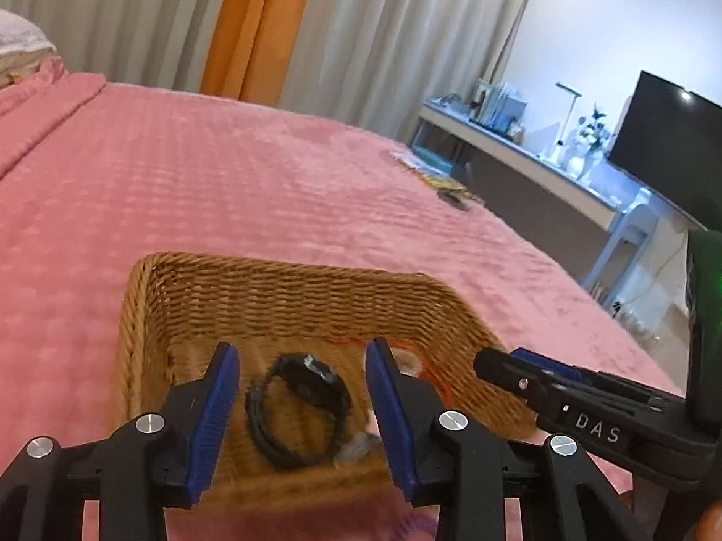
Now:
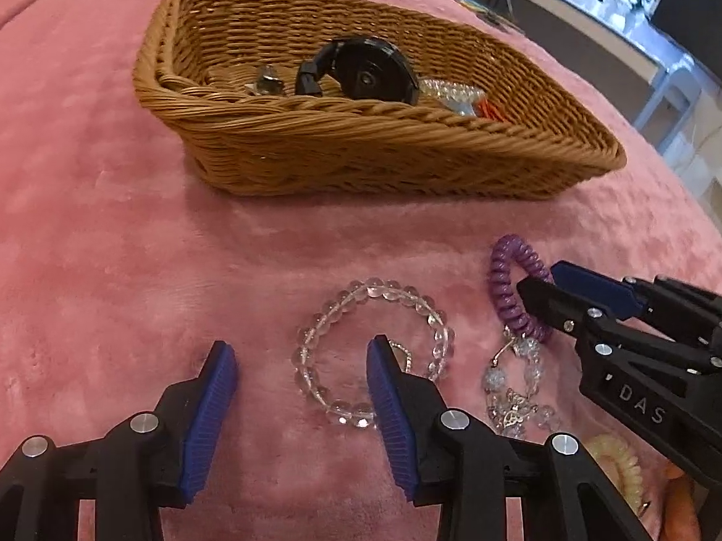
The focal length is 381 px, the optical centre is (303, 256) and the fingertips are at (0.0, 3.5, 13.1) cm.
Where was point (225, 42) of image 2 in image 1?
[188, 311]
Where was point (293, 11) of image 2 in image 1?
[251, 284]
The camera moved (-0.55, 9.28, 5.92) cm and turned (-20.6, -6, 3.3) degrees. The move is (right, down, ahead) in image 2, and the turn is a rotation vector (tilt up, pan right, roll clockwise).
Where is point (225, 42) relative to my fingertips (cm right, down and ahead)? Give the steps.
In image 1: (188, 311)
Lens distortion: too large to triangulate
Estimated depth ≈ 23.3 cm
Right of the camera ≈ -5.5 cm
Down from the camera ≈ -15.1 cm
Offset = (right, down, depth) − fingertips = (-5.5, -15.1, 23.3) − (0.0, 3.5, 13.1) = (-5.5, -18.6, 10.2) cm
Between the fingers? no
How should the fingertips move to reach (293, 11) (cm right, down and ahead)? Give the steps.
In image 1: (251, 284)
Lens distortion: too large to triangulate
Estimated depth ≈ 23.4 cm
Right of the camera ≈ -0.7 cm
Down from the camera ≈ -17.8 cm
Offset = (right, down, depth) − fingertips = (-0.7, -17.8, 23.4) − (0.0, 3.5, 13.1) = (-0.7, -21.3, 10.3) cm
Between the fingers? no
